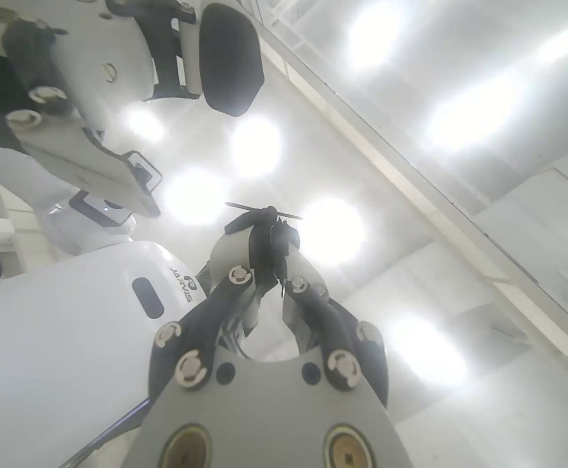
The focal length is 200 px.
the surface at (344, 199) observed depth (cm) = 270.3
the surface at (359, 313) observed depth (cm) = 235.2
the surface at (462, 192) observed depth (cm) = 217.3
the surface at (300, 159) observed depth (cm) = 285.5
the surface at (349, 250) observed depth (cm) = 259.4
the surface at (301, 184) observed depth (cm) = 278.3
